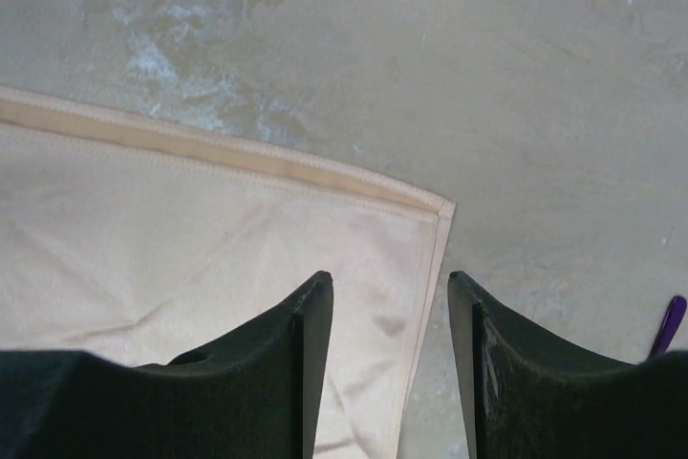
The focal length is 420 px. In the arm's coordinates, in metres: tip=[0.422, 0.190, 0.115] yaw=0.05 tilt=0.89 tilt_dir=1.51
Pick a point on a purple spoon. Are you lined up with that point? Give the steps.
Purple spoon: pixel (677, 305)
Spot straight below the gripper: (369, 259)
Offset right in the image ≈ 0.217 m
Offset up in the image ≈ -0.036 m
Image right, in the arm's axes = (cos(yaw), sin(yaw)) = (cos(0.05), sin(0.05)) = (0.999, 0.050)
Image up, in the arm's axes = (-sin(yaw), cos(yaw)) = (-0.050, 0.999)
Move = offset right * image right + offset up * image up = 0.217 * (0.999, 0.050) + (-0.036) * (-0.050, 0.999) = (0.219, -0.025) m
Target = tip + move = (0.422, 0.190) + (0.219, -0.025) = (0.641, 0.165) m
Length of the move = sqrt(0.219^2 + (-0.025)^2) = 0.220 m
Lined up (within 0.02 m)? 0.220 >= 0.02, so no
